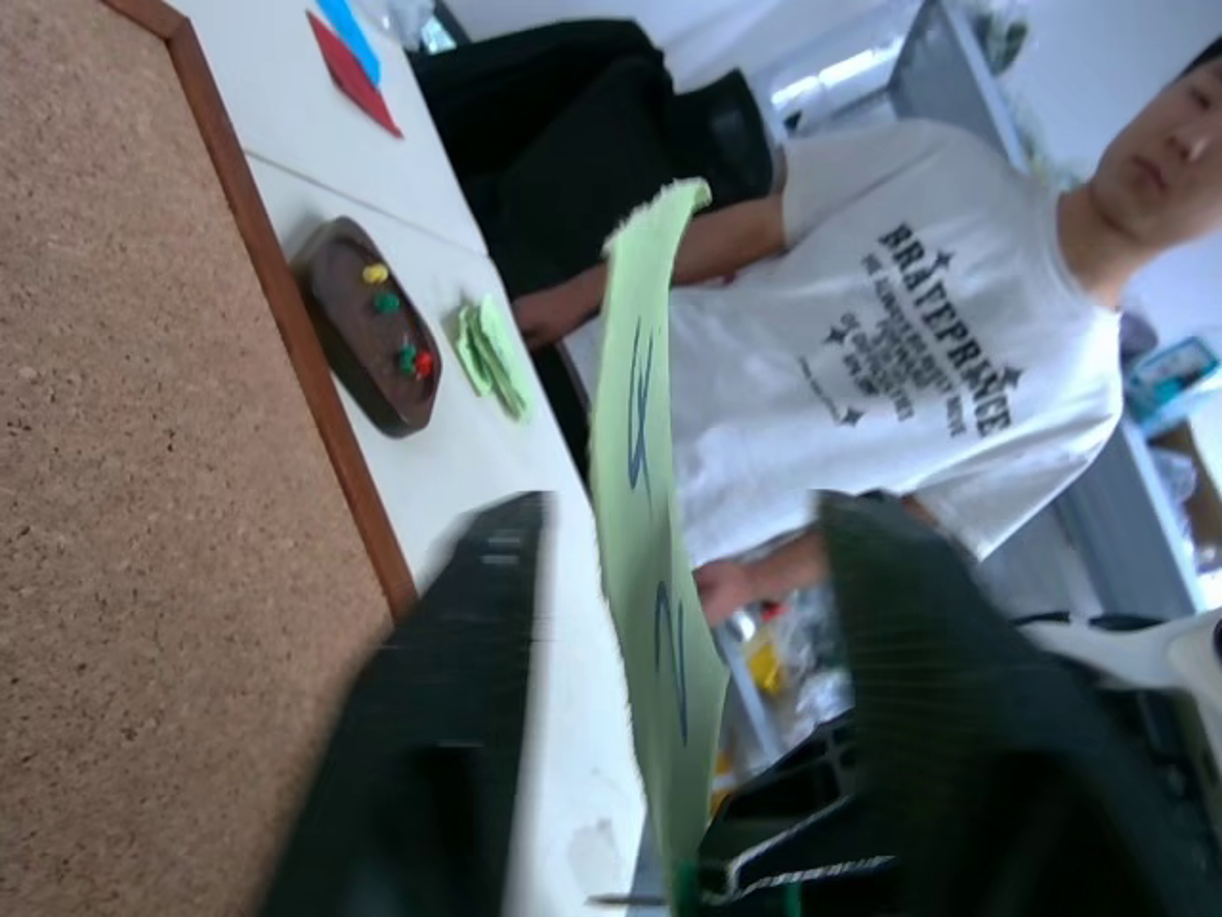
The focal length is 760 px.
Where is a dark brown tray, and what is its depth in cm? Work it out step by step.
Position in the image: (363, 339)
Edges: (312, 239), (426, 421)
Size in the image = sqrt((426 - 312)^2 + (421 - 239)^2) = 215 px
Real size: about 9.2 cm
Depth = focal length * real size / size in the image = 760 * 9.2 / 215 = 32.5 cm
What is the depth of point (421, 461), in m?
0.354
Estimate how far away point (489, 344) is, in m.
0.507
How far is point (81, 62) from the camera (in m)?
0.217
